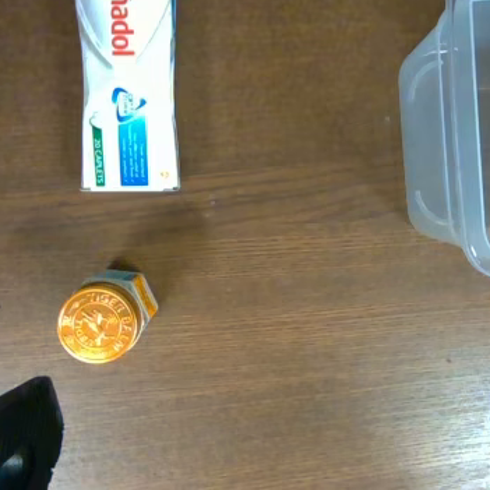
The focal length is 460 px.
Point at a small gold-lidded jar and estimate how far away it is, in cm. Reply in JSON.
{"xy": [106, 314], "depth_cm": 22.0}
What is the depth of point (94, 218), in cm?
26.7
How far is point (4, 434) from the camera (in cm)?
7.7
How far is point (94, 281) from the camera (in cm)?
23.8
